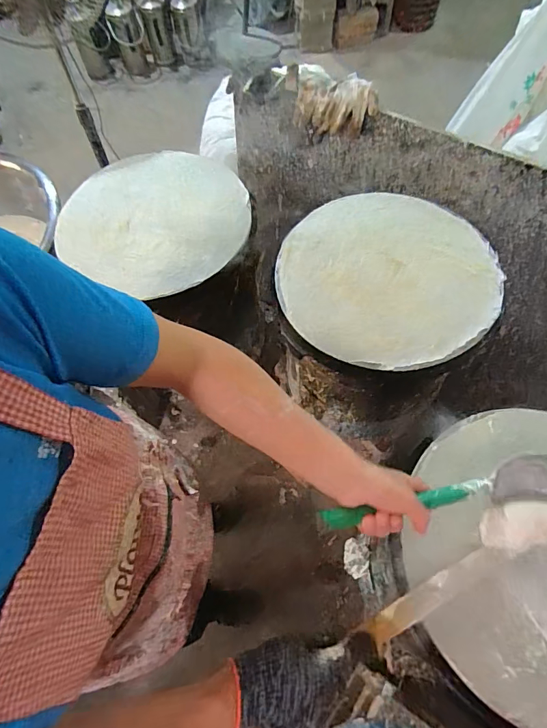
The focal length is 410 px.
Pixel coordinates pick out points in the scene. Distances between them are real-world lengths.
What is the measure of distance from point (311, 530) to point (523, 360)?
80.3cm

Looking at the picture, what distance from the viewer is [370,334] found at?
0.668 meters

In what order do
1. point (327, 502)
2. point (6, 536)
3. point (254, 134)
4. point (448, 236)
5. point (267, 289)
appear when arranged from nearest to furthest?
point (6, 536) < point (448, 236) < point (254, 134) < point (327, 502) < point (267, 289)

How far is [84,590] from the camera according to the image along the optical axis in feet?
1.000

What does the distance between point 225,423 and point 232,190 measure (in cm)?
57.4

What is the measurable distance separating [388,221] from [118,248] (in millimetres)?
506

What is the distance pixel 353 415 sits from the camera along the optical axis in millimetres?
870

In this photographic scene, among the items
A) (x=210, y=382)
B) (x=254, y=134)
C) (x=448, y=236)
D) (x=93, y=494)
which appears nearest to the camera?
(x=93, y=494)

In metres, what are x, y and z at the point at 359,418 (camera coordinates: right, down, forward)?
(0.183, 0.116, 0.878)

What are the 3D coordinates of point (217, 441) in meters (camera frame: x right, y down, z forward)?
(-0.201, 0.280, 1.481)

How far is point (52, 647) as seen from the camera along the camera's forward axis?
0.279m

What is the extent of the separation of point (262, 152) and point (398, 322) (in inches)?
29.40

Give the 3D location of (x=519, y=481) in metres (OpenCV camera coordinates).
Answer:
(0.312, 0.149, 0.521)

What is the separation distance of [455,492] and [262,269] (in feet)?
3.670

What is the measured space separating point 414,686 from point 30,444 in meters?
1.387

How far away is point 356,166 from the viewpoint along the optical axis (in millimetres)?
1012

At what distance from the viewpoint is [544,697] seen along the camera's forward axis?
1.501 feet

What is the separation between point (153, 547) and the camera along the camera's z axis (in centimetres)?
47.3

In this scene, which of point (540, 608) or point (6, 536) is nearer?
point (6, 536)

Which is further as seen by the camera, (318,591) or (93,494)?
(318,591)

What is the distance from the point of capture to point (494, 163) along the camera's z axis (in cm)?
82.2

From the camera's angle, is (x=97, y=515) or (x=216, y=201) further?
(x=216, y=201)

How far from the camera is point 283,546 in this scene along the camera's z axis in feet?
4.286
